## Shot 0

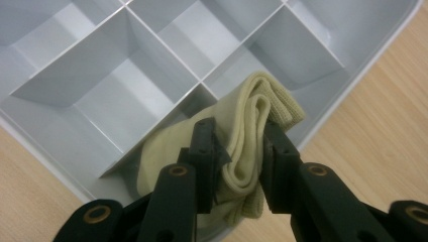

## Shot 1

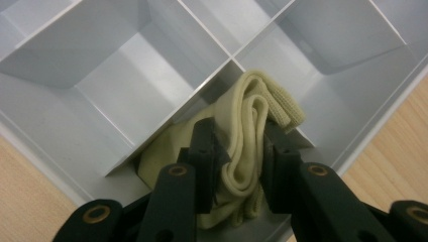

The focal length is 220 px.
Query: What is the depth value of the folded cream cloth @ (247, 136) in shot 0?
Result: 3 inches
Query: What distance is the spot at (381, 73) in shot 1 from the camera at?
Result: 4 inches
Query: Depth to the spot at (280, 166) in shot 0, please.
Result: 3 inches
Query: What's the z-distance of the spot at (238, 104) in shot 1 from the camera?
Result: 3 inches
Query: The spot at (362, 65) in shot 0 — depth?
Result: 5 inches
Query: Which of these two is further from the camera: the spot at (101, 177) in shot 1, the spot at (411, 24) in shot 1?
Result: the spot at (411, 24) in shot 1
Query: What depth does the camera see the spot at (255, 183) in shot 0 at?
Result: 3 inches
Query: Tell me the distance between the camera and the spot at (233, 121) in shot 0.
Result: 3 inches
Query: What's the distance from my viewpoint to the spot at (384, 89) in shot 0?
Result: 9 inches
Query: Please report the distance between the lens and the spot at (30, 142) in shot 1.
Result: 3 inches
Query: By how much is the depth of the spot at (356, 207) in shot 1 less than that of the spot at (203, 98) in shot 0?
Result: 4 inches
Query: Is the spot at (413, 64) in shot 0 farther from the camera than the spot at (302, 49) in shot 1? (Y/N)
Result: Y
